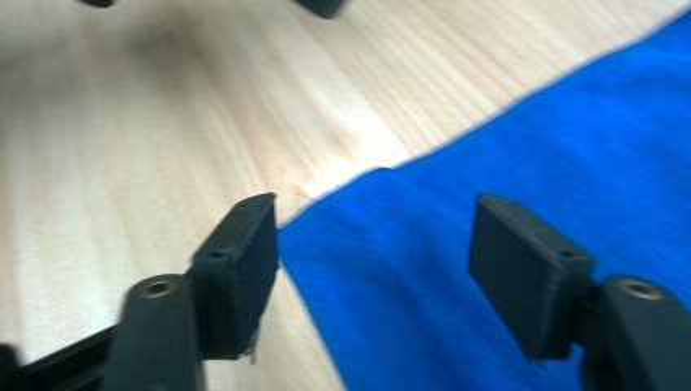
Which one is closer up, the surface at (240, 214) or the cloth at (489, 163)?
the surface at (240, 214)

Which is the far one, the surface at (395, 243) or the surface at (142, 134)?
The surface at (142, 134) is further away.

Let me know the depth of the surface at (289, 176).
Maybe 16.7 cm.

How far does the surface at (466, 310) lie from the point of view of this shot?
Estimated at 13.3 cm.

Estimate how far from the lens the surface at (484, 111) is.
Roughly 18.2 cm from the viewpoint.

The cloth at (489, 163) from the surface at (395, 243), distance?
That's roughly 6.1 cm.

How far does the surface at (460, 346) lie from the point of view of this shot?
It's 12.7 cm away.

